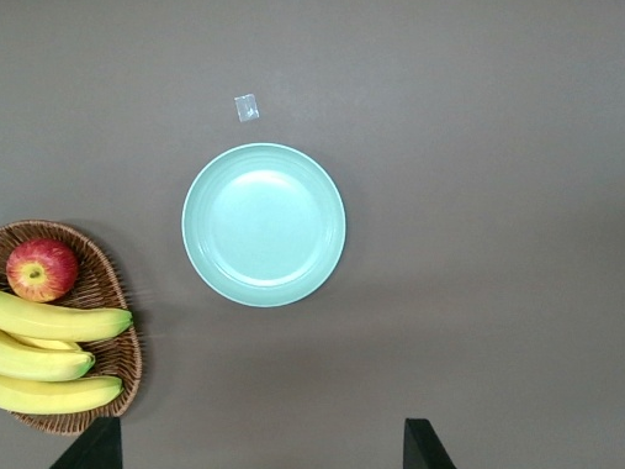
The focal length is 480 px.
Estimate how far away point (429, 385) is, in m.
0.620
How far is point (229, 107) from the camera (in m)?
0.581
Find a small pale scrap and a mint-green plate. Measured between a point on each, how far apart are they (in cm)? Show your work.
Small pale scrap: pixel (245, 103), depth ≈ 57.9 cm
Mint-green plate: pixel (264, 214), depth ≈ 59.1 cm
Offset across the image ≈ 13.6 cm
Depth offset = 59.1 - 57.9 = 1.2 cm
Straight-line distance = √(offset across the image² + depth offset²) = √(13.6² + 1.2²) = 13.7 cm
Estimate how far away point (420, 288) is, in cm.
60.3
